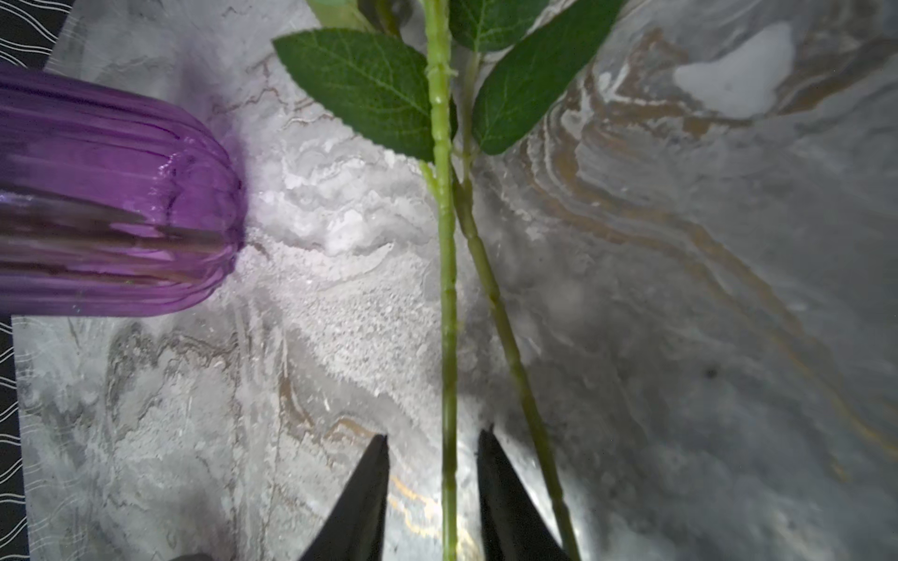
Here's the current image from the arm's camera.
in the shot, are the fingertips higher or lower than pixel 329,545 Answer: higher
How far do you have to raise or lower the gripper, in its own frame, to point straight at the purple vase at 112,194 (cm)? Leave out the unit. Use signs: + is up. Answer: 5.8
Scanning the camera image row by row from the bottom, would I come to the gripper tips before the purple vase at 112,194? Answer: yes
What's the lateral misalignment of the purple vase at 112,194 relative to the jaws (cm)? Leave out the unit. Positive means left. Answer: 13.7
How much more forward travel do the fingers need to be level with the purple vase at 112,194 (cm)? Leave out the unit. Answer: 6.8
